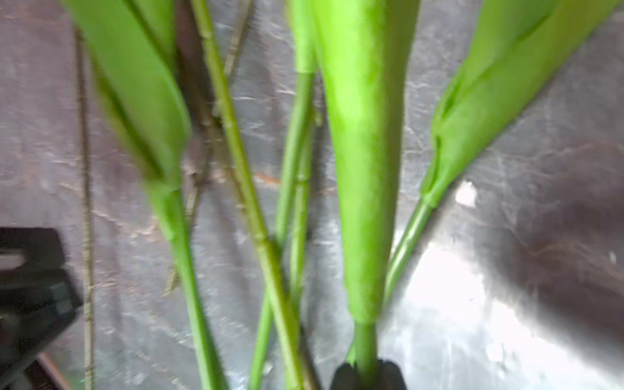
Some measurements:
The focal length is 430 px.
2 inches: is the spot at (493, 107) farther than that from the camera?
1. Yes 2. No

1

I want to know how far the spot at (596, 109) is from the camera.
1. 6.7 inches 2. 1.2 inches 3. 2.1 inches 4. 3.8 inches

4

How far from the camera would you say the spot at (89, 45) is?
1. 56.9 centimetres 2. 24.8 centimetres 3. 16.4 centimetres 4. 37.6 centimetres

3

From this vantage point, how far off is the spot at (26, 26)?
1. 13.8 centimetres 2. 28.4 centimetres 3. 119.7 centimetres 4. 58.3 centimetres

2

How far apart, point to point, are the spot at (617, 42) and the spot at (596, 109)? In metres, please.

0.016 metres

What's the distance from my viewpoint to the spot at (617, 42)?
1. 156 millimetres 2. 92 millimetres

2

